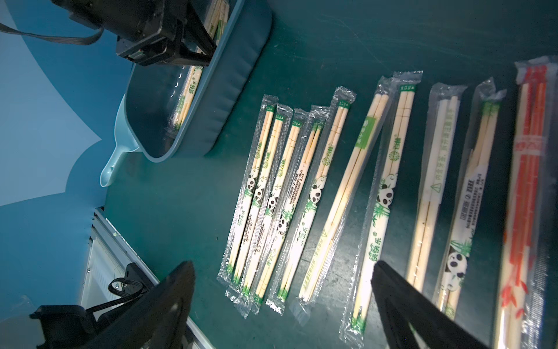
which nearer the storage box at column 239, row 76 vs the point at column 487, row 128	the point at column 487, row 128
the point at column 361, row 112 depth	18.6 centimetres
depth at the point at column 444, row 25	15.8 centimetres
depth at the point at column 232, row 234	25.6 centimetres
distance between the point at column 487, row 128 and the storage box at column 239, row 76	23.8 centimetres
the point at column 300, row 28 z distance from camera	22.5 centimetres
